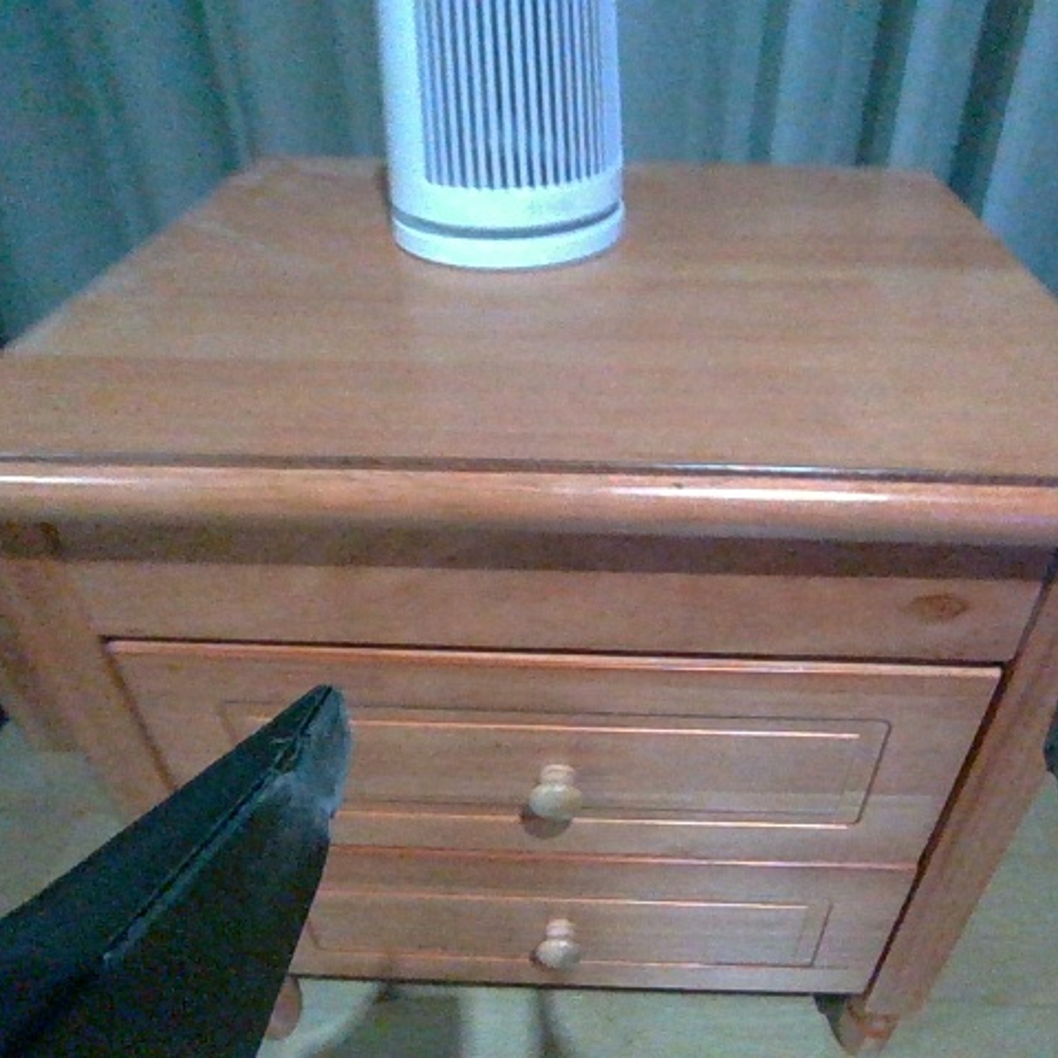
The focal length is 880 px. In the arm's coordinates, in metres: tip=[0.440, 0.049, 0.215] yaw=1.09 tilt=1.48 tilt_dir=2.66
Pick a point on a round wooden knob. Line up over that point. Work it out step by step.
Round wooden knob: pixel (554, 790)
Going straight down, the gripper lands at: (657, 1042)
Gap right in the image ≈ -0.030 m
Gap up in the image ≈ 0.187 m
Image right, in the arm's axes = (cos(yaw), sin(yaw)) = (cos(1.09), sin(1.09)) = (0.462, 0.887)
Image up, in the arm's axes = (-sin(yaw), cos(yaw)) = (-0.887, 0.462)
Move = gap right × image right + gap up × image up = -0.030 × (0.462, 0.887) + 0.187 × (-0.887, 0.462) = (-0.180, 0.060) m
Goal = tip + move = (0.440, 0.049) + (-0.180, 0.060) = (0.260, 0.109) m
Length of the move = √((-0.180)² + 0.060²) = 0.190 m
Lined up to begin with (within 0.02 m)? 0.190 ≥ 0.02, so no
